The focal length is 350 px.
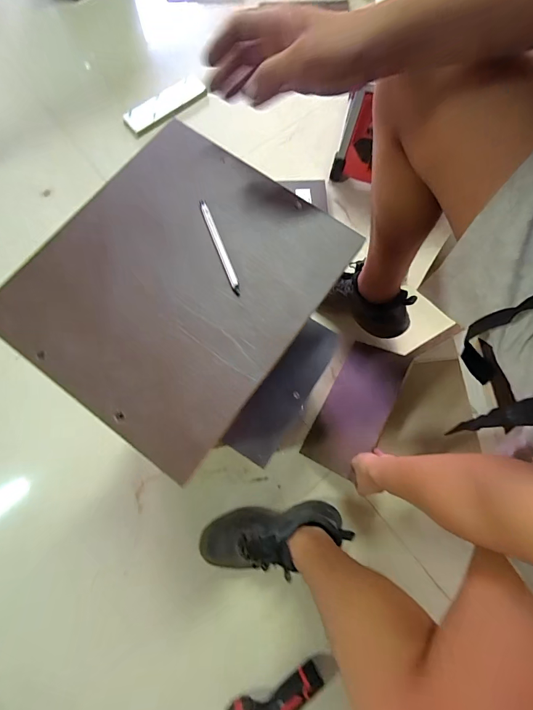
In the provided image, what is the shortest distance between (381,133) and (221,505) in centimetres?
73.3

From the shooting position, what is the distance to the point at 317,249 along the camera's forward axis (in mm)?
359

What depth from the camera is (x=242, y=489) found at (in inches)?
30.74

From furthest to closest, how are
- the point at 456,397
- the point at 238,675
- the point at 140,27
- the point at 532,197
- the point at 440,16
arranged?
the point at 140,27
the point at 456,397
the point at 238,675
the point at 532,197
the point at 440,16

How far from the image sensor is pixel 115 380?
1.040ft

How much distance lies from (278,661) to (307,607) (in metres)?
0.111

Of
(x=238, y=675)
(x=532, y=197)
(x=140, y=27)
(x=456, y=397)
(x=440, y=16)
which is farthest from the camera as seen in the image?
(x=140, y=27)

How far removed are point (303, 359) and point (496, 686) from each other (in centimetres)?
37.6

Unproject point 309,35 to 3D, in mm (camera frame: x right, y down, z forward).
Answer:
(33, -252, 271)

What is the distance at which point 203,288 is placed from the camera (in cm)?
34.4

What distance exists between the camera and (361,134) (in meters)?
0.875

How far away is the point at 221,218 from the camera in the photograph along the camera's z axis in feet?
1.191

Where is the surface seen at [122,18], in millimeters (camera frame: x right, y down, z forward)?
(-491, -1149, 1161)

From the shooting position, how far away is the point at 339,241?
361 mm

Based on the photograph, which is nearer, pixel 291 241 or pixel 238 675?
pixel 291 241

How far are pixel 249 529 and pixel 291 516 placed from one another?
0.086 m

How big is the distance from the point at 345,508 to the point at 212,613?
34.6 cm

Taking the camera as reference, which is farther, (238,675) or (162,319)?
(238,675)

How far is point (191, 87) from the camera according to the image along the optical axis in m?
1.037

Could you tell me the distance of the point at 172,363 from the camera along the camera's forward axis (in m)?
0.324

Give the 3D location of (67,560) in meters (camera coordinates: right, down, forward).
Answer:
(-0.419, 0.431, 0.736)

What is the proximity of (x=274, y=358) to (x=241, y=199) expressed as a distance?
17.9cm

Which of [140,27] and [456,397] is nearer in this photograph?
[456,397]
